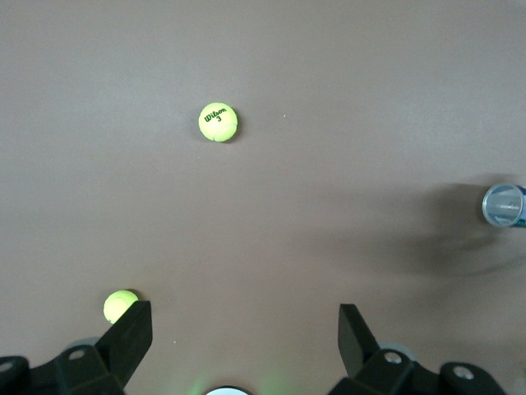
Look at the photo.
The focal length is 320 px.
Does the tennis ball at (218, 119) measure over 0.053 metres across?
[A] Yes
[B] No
A
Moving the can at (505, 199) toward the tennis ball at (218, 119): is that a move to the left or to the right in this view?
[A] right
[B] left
B
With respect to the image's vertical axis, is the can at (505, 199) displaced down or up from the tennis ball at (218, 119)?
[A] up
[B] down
B
